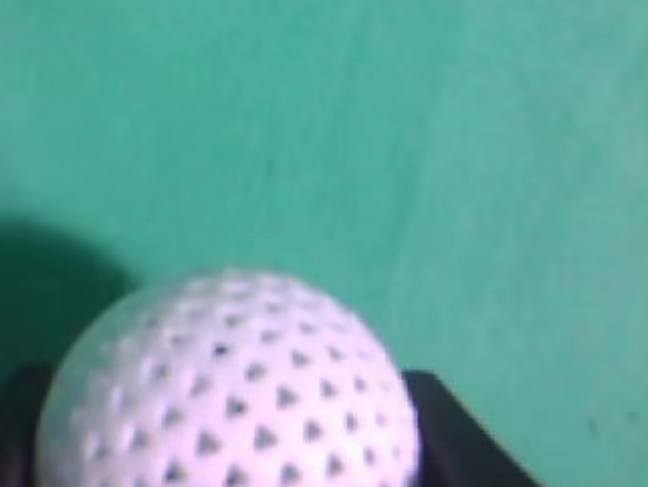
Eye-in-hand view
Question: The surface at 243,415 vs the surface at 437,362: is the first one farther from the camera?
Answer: No.

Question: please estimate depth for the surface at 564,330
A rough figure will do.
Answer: 16 centimetres, roughly.

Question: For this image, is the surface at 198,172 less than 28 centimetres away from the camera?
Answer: Yes.

